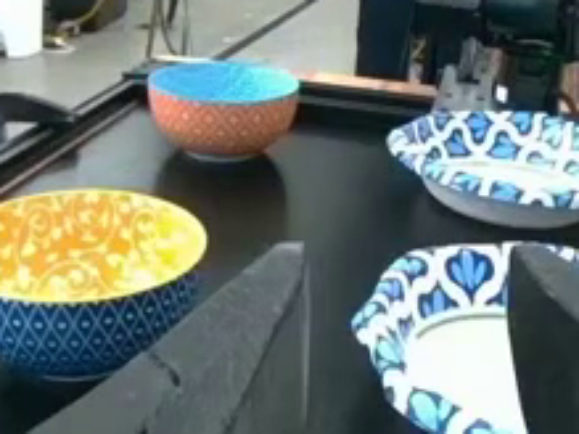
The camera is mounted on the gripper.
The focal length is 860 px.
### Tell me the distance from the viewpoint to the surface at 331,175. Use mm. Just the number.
650

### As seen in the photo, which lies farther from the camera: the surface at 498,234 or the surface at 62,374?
surface at 498,234

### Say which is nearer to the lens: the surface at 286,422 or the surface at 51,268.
surface at 286,422

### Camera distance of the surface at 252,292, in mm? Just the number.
90

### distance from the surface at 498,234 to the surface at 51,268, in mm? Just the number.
285

